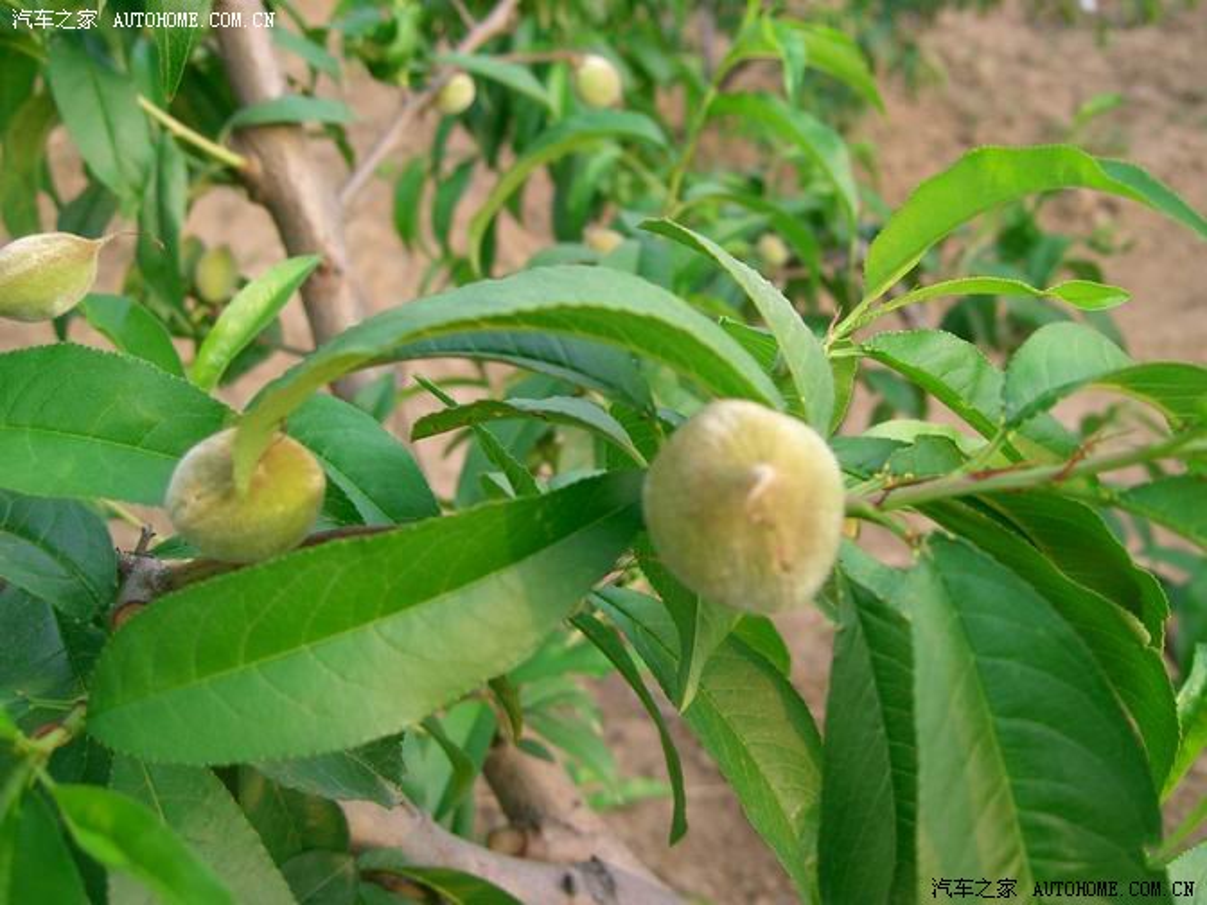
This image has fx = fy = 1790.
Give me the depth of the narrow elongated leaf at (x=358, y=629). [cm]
30.7 centimeters
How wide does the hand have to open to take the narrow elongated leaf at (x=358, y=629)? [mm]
34 millimeters
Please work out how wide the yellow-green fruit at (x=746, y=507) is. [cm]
3.5 centimeters
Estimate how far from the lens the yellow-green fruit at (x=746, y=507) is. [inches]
11.2 inches
